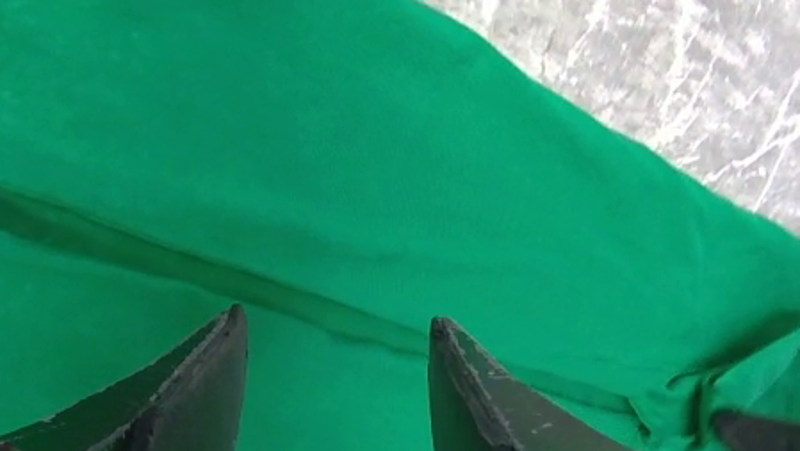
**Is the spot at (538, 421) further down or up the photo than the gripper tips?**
down

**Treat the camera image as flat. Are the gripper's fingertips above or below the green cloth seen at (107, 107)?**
below

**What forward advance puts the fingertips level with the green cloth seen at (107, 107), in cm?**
~8.4 cm

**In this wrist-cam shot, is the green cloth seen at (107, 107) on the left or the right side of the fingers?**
left

